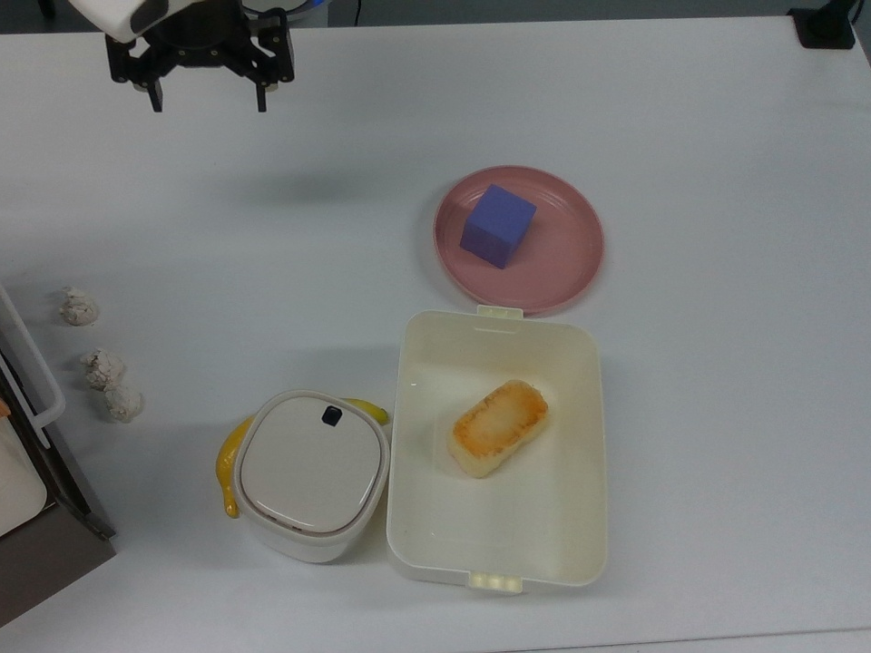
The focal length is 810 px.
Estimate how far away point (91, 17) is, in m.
0.54
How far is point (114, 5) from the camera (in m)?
0.53
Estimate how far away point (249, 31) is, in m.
0.64
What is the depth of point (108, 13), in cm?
52.7
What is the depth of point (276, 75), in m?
0.69
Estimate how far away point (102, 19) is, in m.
0.53
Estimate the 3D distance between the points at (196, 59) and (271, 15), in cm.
7.2
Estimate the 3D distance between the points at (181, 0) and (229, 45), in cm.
10.0
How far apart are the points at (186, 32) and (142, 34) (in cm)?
6.7
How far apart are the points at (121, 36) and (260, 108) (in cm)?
20.3
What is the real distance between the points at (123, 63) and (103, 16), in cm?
13.9
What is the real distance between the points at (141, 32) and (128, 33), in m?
0.11
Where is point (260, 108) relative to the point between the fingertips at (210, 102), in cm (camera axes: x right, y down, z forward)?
4.6, 0.8, -0.8
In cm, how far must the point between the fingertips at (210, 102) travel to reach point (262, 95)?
5.5
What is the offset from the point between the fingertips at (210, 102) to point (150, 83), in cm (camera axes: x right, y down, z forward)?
-4.5, -0.3, -4.5
